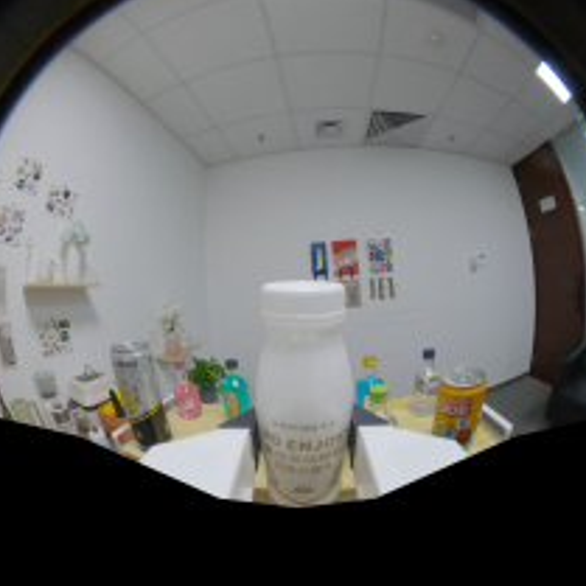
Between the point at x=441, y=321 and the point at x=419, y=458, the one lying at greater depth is the point at x=441, y=321.
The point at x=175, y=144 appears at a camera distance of 154.7 cm.
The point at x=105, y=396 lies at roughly 65.6 cm from the camera.
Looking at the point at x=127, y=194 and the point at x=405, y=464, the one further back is the point at x=127, y=194.
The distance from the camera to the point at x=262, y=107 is 139.8 cm.
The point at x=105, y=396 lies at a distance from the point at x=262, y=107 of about 196.2 cm.
